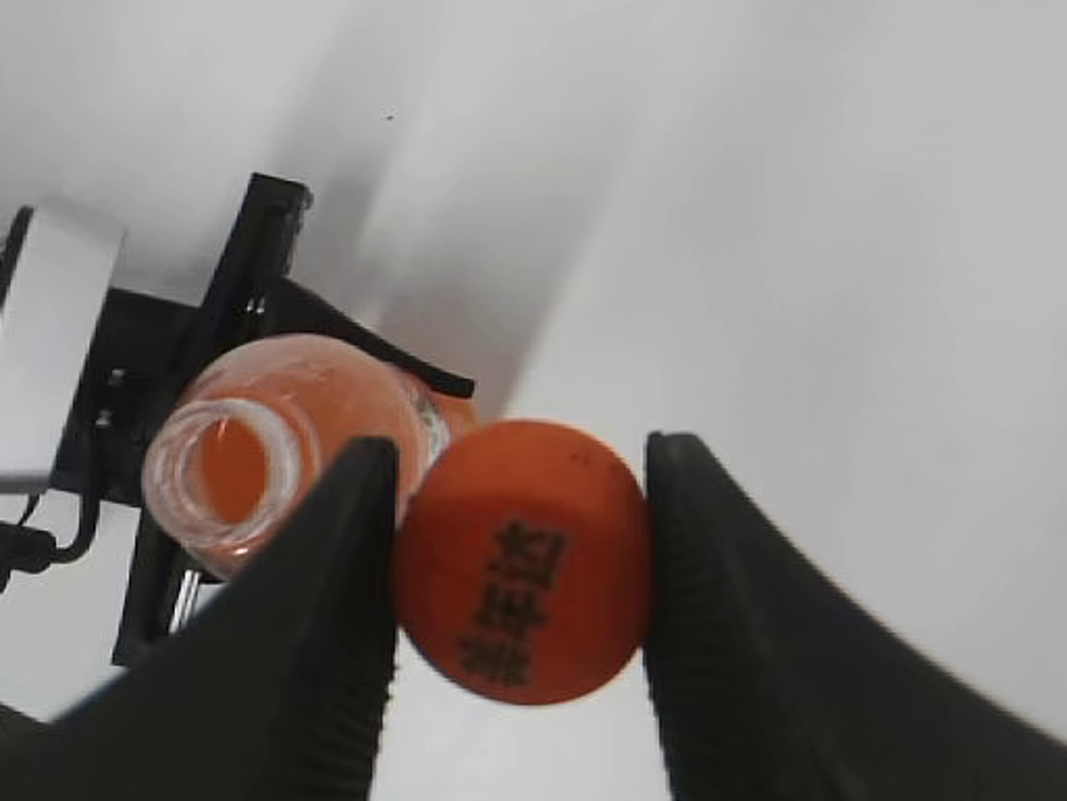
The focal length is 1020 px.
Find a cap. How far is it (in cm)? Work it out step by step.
Position in the image: (521, 560)
Endpoints: (522, 421), (522, 706)
Apparent size = 706 - 421 = 285 px
Physical size ≈ 3.0 cm
Distance = focal length × physical size / apparent size = 1020 × 3.0 / 285 = 10.7 cm
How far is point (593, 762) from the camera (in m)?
0.406
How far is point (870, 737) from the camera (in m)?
0.064
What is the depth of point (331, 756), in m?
0.080
